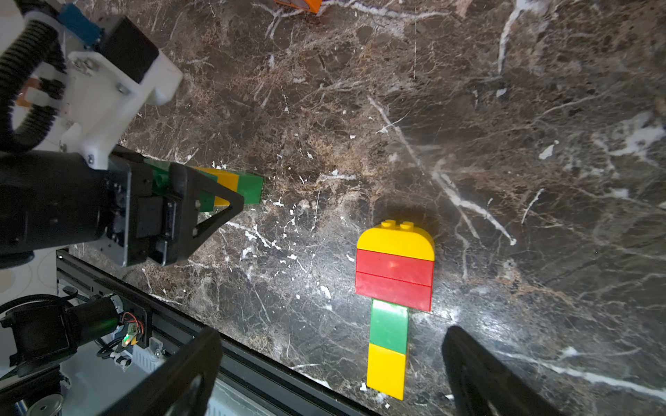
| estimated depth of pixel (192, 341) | 8cm |
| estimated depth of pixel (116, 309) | 42cm |
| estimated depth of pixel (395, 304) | 20cm |
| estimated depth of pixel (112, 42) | 14cm |
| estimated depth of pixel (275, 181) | 28cm |
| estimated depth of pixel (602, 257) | 16cm |
